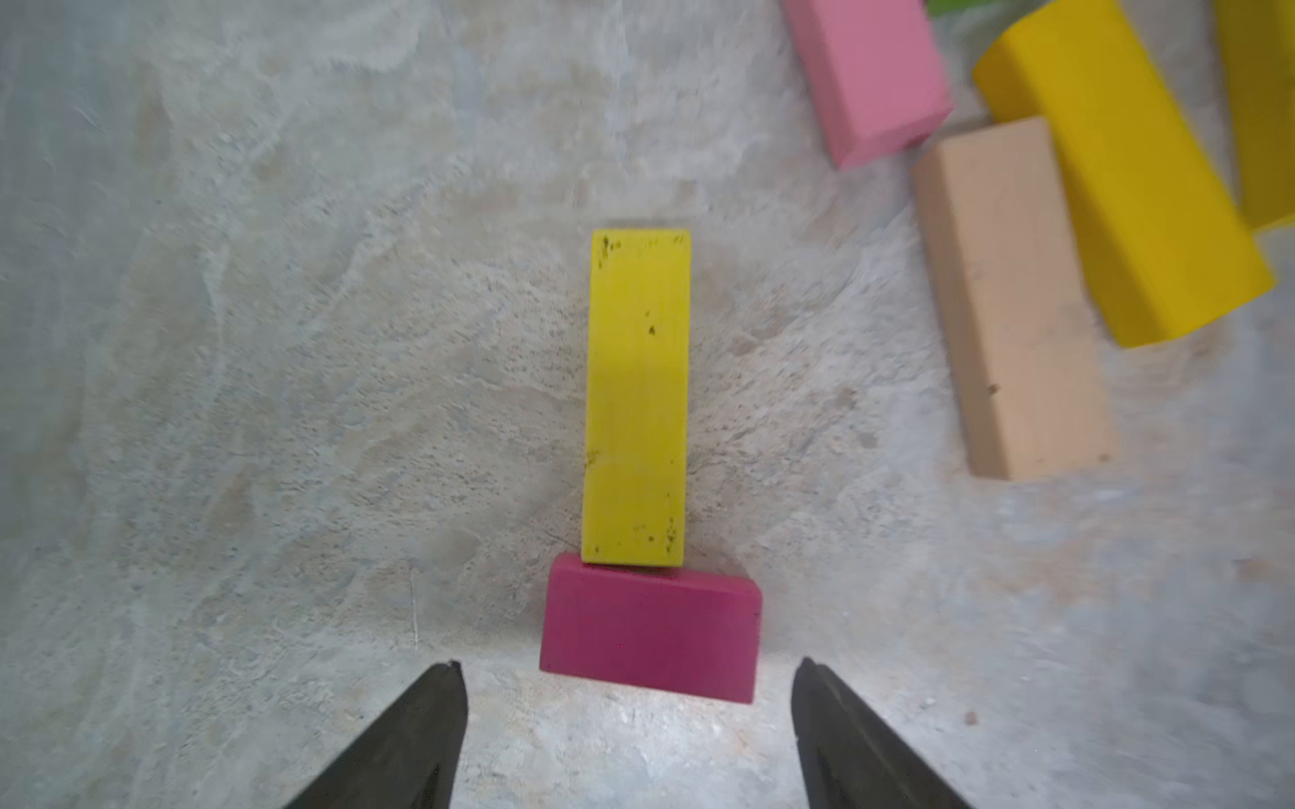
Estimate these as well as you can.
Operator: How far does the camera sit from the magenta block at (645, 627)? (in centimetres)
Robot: It's 11.6 centimetres away.
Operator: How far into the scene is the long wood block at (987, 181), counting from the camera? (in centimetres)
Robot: I'd estimate 12.0 centimetres.
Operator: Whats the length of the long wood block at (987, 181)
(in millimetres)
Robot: I'd guess 86 millimetres.
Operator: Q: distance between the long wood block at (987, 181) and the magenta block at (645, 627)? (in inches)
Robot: 5.6 inches
